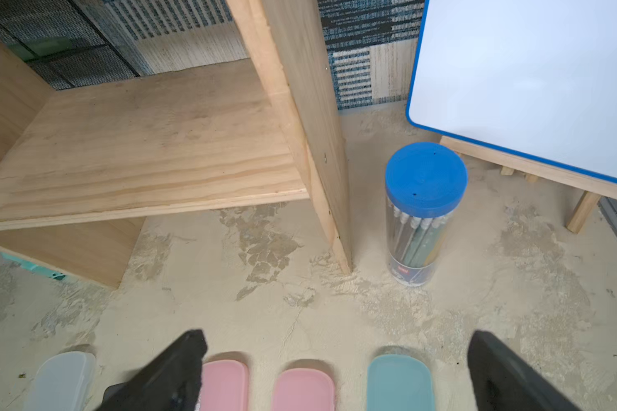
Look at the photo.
What is the projected distance from the fingertips to the blue-lidded pencil cylinder near (425,170) along the approach direction (centimetres)? Reply in plain English. About 16.0 cm along the axis.
What is the projected distance from the fingertips to the pink case near (303,398) along the approach direction (centimetres)? Reply in plain English. About 13.6 cm along the axis.
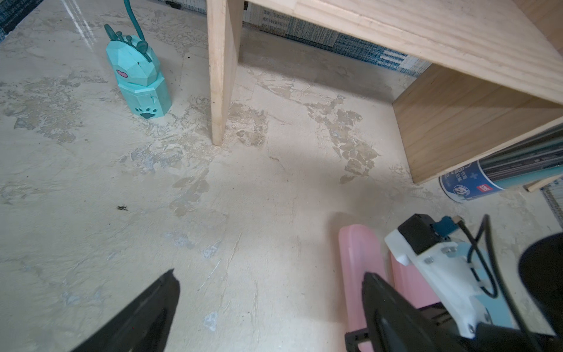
What is the projected distance from the fingertips to the teal animal-shaped lamp near (133,60) along the approach direction (centimetres)? Reply in plain English. About 20.6 cm along the axis.
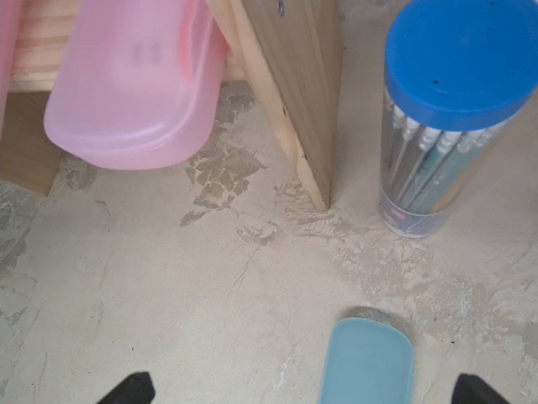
What is the projected distance from the fingertips to the pink case near (135,93) along the approach direction (centimetres)? Reply in plain English. About 7.7 cm along the axis.
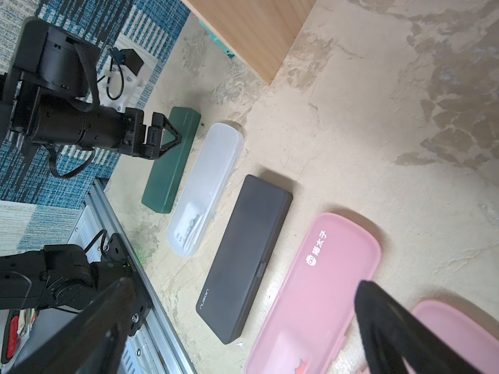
What is the projected distance from the fingertips to the pink case near (300,341) along the approach direction (centimetres)? Reply in plain English. About 8.5 cm along the axis.
